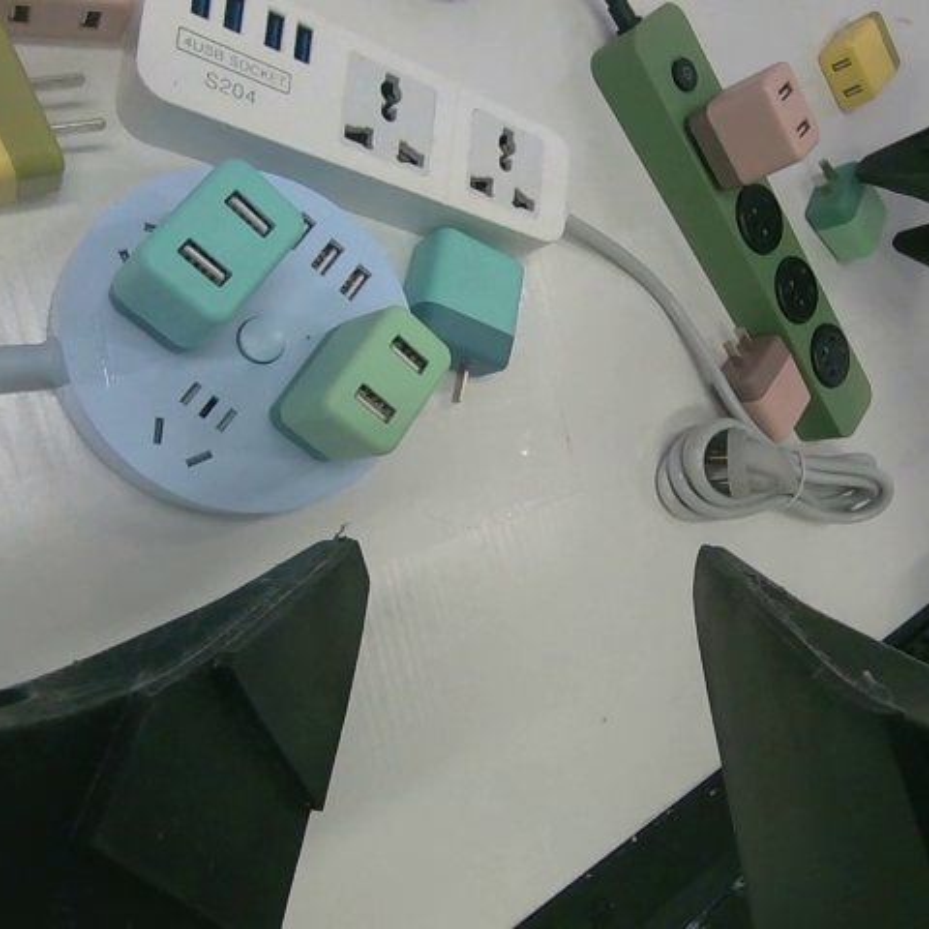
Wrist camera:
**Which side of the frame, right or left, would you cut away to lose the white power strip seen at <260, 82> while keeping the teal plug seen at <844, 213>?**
left

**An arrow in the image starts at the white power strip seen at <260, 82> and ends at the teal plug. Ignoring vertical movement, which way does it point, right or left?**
right

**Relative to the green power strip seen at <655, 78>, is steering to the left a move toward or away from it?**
away from

